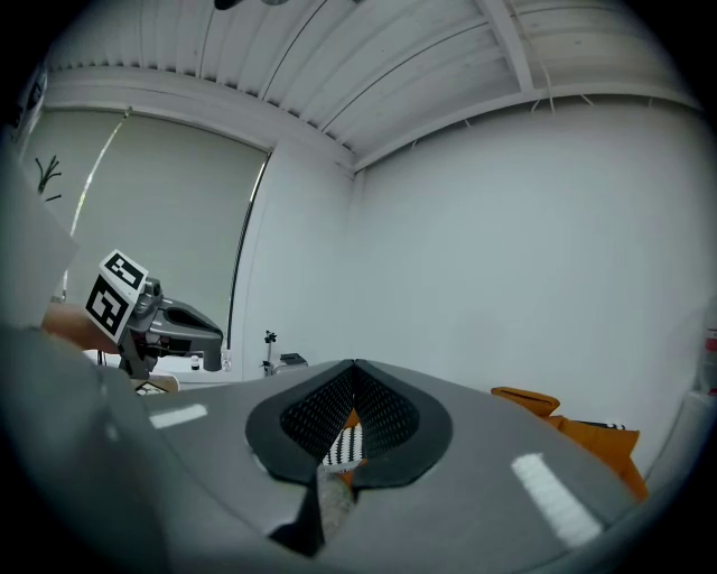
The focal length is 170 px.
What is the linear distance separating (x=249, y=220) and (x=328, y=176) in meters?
1.03

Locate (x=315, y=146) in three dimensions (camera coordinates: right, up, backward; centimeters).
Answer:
(-48.8, 152.9, -156.6)

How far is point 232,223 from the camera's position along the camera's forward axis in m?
1.31

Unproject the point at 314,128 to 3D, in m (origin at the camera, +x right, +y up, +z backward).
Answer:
(-0.508, 1.756, -1.496)

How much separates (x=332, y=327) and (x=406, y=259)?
3.561ft

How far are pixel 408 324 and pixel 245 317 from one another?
1.38 metres

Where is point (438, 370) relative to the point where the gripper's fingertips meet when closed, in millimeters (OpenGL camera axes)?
(552, -550, -912)

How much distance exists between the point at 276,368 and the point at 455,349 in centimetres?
136.4

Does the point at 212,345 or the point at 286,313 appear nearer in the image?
the point at 212,345

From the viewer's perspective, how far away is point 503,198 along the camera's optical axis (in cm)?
83.9

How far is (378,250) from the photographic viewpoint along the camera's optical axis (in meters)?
1.59

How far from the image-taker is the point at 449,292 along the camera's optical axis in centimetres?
106.4

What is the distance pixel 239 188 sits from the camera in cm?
131.8

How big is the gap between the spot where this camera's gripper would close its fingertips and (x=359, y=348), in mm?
1598

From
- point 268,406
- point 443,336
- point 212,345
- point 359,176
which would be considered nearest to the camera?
point 268,406

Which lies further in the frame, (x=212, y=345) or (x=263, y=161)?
(x=263, y=161)

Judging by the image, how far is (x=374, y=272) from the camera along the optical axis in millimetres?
1584

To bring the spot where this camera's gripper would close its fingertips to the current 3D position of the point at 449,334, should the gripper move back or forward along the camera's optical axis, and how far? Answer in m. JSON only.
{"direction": "forward", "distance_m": 0.907}

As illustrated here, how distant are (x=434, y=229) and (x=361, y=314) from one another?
1.01 m

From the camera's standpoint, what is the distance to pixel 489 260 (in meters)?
0.89

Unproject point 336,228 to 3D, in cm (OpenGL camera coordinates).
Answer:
(-25.2, 61.6, -185.5)

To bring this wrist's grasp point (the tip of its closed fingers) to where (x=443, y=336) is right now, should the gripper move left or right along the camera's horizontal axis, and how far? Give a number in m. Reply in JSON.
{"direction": "right", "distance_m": 0.577}

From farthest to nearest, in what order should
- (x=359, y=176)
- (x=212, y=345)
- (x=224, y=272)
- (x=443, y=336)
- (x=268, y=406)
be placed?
(x=359, y=176)
(x=224, y=272)
(x=443, y=336)
(x=212, y=345)
(x=268, y=406)

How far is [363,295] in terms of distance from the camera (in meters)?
1.65

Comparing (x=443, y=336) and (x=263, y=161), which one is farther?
(x=263, y=161)

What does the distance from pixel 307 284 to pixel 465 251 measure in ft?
4.62

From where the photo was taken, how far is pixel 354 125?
4.600 feet
